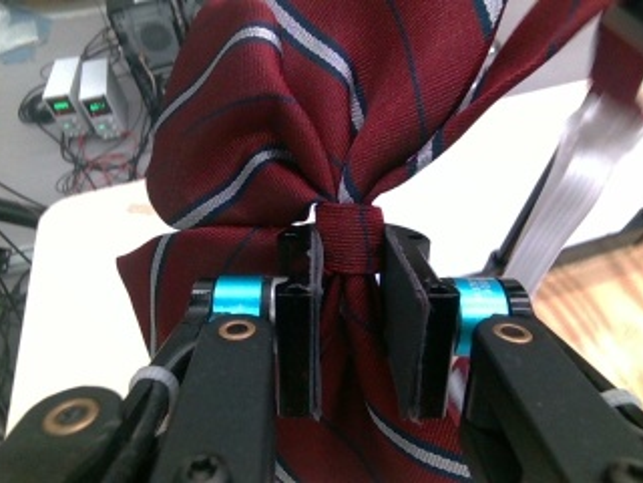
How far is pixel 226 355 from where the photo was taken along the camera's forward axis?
0.212 ft

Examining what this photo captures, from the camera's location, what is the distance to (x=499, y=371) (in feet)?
0.21

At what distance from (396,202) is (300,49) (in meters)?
0.21

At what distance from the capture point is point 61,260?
0.959 feet

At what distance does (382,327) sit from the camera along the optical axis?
3.81 inches

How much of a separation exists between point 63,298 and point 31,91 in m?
1.62

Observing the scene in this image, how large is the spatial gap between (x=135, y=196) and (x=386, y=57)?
11.07 inches

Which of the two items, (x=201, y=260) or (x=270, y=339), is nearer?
(x=270, y=339)

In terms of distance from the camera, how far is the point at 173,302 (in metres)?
0.12

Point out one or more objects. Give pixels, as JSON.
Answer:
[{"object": "pale flat strap", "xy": [575, 172]}, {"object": "striped bow tie", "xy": [304, 111]}]

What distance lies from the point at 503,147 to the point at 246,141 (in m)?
0.27

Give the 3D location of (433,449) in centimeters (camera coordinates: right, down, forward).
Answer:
(2.1, 4.0, 8.4)

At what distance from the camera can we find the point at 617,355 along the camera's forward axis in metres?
0.22

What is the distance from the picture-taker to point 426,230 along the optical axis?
28.0 centimetres

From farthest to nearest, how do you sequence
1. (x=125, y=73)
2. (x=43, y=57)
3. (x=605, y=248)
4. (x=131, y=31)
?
(x=43, y=57) → (x=125, y=73) → (x=131, y=31) → (x=605, y=248)

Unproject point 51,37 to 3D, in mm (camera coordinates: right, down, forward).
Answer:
(-1100, -830, 1726)

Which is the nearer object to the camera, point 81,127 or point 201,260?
point 201,260

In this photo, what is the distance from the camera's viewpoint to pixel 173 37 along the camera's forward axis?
1.18 metres
